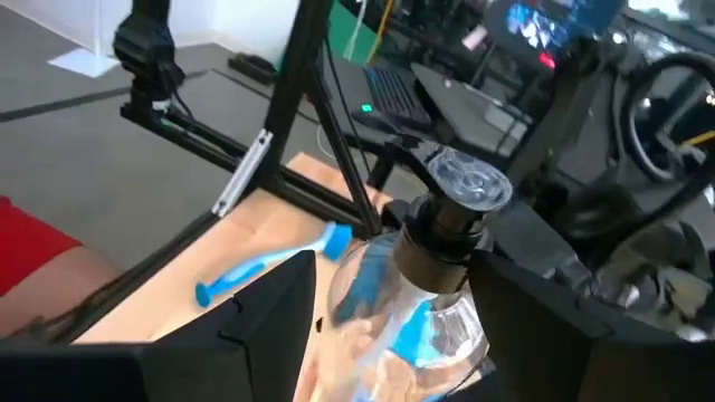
How far is the black collar at (440, 251) from the fingertips, broken down into sideways, up-down and forward-back? Answer: Head 0.013 m to the right, 0.002 m up and 0.002 m forward.
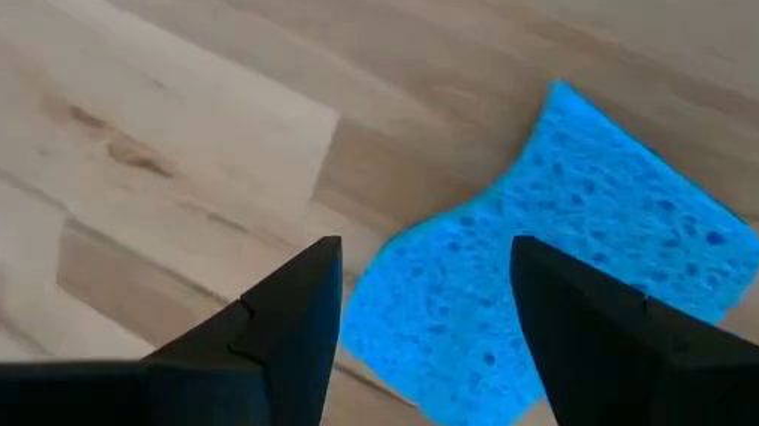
How far is the sponge at (604, 208) from the fingertips, broken down into sideways, up-down and forward-back? Answer: Head 0.048 m to the right, 0.000 m up and 0.023 m forward.
